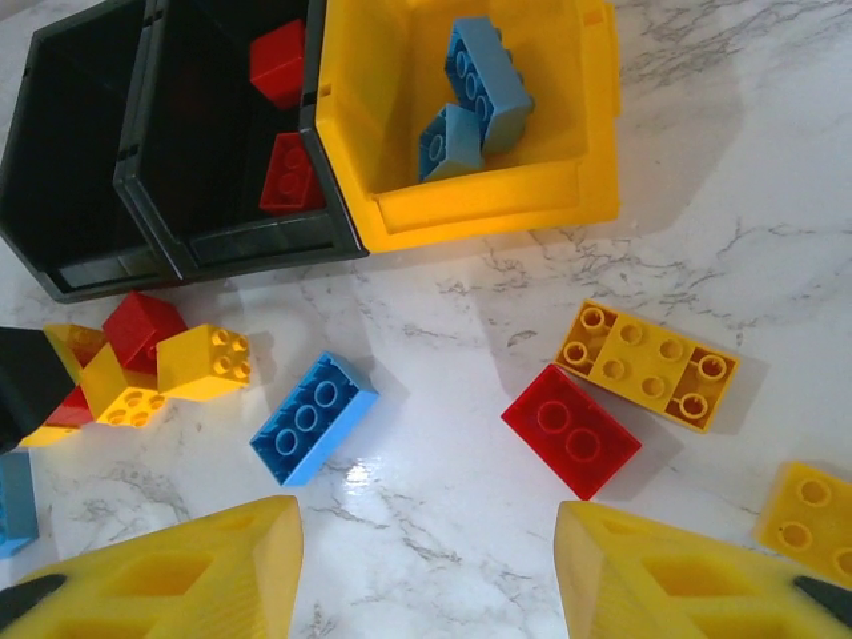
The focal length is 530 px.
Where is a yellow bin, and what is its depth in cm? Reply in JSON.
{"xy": [382, 80], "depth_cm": 27.1}
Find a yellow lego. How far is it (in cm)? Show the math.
Position in the image: (648, 365)
Endpoints: (571, 327), (722, 397)
Apparent size = √((722 − 571)² + (397 − 327)²) = 166 px
Physical size ≈ 6.3 cm
Distance = focal length × physical size / apparent size = 530 × 6.3 / 166 = 20.1 cm
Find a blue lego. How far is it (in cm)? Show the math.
Position in the image: (333, 398)
Endpoints: (286, 399), (339, 444)
Apparent size = √((339 − 286)² + (444 − 399)²) = 70 px
Physical size ≈ 3.6 cm
Distance = focal length × physical size / apparent size = 530 × 3.6 / 70 = 27.3 cm
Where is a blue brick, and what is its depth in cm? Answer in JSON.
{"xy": [450, 153], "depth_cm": 24.8}
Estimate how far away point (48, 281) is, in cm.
34.2
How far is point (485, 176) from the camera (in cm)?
22.8
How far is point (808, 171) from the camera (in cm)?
22.0
